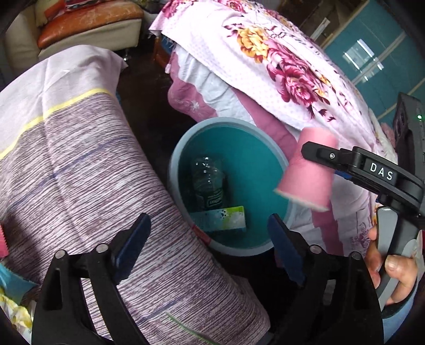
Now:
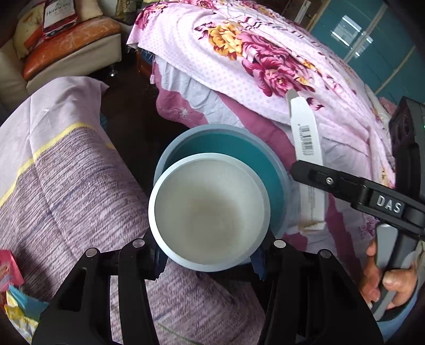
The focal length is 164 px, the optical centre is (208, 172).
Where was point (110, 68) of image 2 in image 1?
[125, 51]
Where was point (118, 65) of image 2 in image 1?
[132, 50]
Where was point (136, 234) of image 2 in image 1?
[157, 210]
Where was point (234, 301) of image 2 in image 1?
[243, 293]
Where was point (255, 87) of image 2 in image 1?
[275, 92]
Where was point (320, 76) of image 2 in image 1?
[334, 92]
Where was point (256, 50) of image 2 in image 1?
[281, 58]
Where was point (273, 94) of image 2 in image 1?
[291, 101]
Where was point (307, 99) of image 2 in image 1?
[321, 110]
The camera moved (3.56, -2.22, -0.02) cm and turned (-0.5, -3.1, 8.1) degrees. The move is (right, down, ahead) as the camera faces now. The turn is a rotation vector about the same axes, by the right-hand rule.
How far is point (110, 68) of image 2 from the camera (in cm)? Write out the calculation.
In image 1: (125, 51)
Lens distortion: too large to triangulate
Estimated depth ≈ 79.8 cm
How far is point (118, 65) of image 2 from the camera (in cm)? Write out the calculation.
In image 1: (132, 50)
Lens distortion: too large to triangulate
Estimated depth ≈ 85.5 cm
